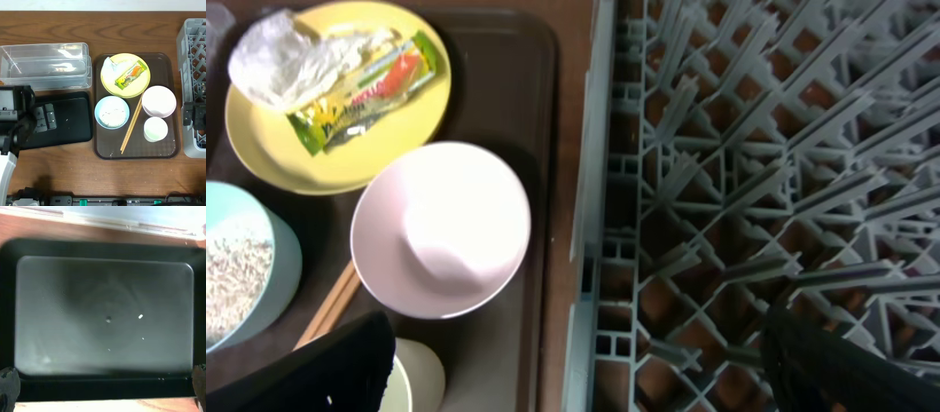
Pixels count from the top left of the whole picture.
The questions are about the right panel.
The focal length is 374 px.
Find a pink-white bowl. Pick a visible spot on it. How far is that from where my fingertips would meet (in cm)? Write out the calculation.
Where the fingertips would meet: at (568, 341), depth ≈ 9.5 cm
Pink-white bowl: at (441, 228), depth ≈ 28.8 cm
Forward = object depth - fingertip depth = 28.8 - 9.5 = 19.3 cm
Right of the fingertips ≈ -9.9 cm
Down from the fingertips ≈ -1.5 cm
Total distance = √(forward² + right² + down²) = √(19.3² + (-9.9)² + (-1.5)²) = 21.7 cm
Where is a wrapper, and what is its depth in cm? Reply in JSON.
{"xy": [366, 93], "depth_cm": 31.3}
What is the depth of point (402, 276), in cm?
26.3
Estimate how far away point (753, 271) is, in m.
0.23
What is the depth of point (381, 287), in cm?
23.9
